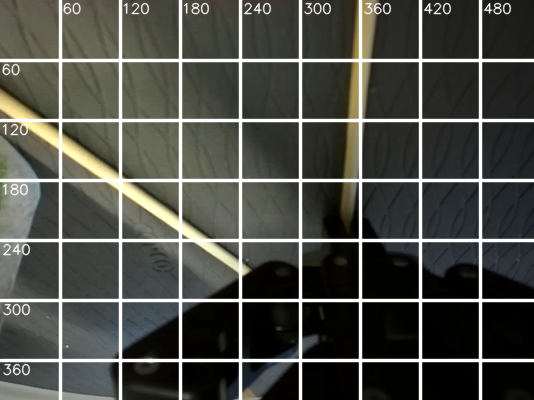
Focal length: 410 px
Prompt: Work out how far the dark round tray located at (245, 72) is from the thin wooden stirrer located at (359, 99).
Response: 4 cm

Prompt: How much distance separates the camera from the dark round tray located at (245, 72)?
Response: 12 cm

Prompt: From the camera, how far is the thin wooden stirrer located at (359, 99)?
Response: 13 cm

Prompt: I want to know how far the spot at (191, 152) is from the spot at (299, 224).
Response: 6 cm

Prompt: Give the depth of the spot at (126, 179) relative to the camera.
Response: 16 cm

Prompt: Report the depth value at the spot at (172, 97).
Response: 13 cm

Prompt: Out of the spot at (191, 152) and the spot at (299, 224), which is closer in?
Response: the spot at (191, 152)

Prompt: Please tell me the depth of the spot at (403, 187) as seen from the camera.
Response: 16 cm

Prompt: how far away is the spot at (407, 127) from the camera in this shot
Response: 14 cm

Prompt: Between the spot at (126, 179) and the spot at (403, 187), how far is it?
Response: 11 cm

